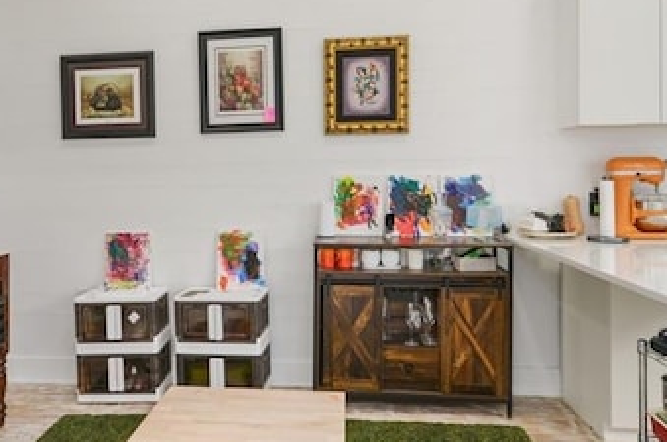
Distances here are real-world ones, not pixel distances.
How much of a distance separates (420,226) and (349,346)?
82 cm

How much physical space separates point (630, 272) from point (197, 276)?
7.83ft

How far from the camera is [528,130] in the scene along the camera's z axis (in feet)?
11.6

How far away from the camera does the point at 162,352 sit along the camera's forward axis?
338cm

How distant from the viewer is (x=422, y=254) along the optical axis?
3.35 m

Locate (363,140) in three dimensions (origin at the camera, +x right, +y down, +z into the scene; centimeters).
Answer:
(16, -48, 353)

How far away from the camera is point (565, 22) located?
3.36 meters

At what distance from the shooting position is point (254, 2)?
3471 millimetres

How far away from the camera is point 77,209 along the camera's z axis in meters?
3.59

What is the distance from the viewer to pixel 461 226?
3.53 m

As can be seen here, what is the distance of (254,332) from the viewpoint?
3292 millimetres

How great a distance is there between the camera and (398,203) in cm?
354

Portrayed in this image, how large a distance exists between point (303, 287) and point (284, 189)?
0.61 meters

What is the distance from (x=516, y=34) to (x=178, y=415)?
2.74 metres

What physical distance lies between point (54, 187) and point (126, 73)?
2.85 ft

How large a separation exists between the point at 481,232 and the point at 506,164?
1.43 ft

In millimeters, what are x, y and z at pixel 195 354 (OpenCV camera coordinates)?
(-783, 745, 3294)

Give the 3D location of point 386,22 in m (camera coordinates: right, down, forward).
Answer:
(0.30, -1.17, 3.48)
